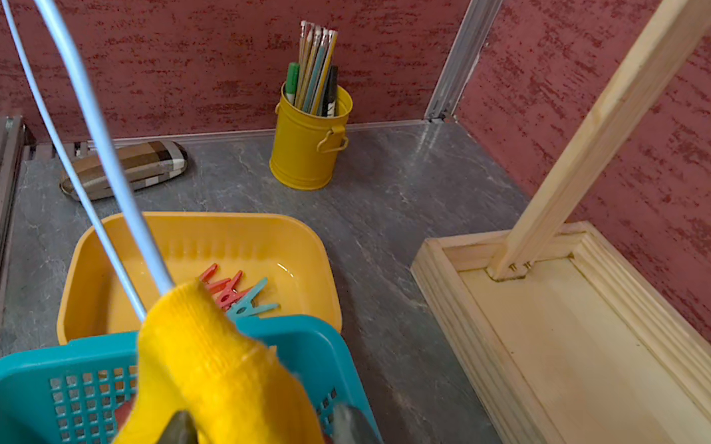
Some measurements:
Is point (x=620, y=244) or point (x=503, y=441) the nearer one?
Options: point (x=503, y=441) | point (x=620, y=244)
point (x=503, y=441)
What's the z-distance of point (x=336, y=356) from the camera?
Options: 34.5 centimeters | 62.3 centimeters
34.5 centimeters
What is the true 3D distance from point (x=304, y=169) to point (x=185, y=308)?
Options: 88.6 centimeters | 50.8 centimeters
50.8 centimeters
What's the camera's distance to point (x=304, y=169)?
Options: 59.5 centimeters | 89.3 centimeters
59.5 centimeters
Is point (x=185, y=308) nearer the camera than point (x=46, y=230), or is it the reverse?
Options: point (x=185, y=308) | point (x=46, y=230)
point (x=185, y=308)
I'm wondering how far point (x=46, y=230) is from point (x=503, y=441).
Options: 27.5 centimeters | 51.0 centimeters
51.0 centimeters
